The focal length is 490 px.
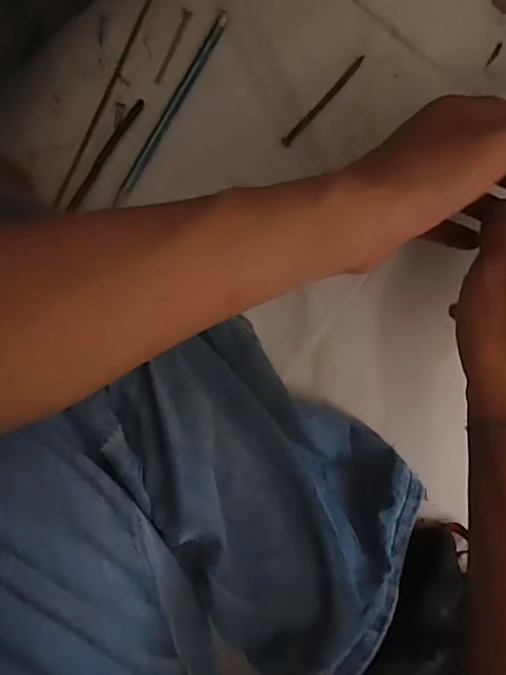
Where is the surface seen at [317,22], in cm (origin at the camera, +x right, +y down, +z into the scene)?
(4.4, -21.7, 34.5)

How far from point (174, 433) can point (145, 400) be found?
2.4 cm

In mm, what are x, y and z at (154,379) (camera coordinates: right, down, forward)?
(-53, 23, 268)

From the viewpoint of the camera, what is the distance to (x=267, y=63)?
1.141 ft

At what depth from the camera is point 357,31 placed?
34.3cm

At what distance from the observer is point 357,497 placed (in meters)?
0.363

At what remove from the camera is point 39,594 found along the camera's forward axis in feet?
0.823

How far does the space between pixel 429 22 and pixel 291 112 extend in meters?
0.108

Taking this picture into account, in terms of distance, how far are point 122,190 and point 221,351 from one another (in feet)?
0.455

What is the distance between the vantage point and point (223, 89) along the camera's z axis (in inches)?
13.87

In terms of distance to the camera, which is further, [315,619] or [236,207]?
[315,619]

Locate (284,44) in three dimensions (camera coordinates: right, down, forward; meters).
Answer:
(0.022, -0.203, 0.346)

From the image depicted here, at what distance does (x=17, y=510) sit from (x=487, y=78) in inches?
15.61

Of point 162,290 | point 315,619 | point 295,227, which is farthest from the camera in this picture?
point 315,619

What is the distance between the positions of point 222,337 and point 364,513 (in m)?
0.164

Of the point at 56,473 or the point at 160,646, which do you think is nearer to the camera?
the point at 56,473

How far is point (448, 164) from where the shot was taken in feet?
0.770

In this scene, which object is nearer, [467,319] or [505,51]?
[467,319]

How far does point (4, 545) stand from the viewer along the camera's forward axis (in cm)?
24.4

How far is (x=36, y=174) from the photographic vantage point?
37.0 cm

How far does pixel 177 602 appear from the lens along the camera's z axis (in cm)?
30.6

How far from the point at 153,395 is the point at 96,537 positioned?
8.1 cm

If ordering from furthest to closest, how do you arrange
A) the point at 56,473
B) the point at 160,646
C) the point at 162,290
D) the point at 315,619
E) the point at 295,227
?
the point at 315,619, the point at 160,646, the point at 56,473, the point at 295,227, the point at 162,290
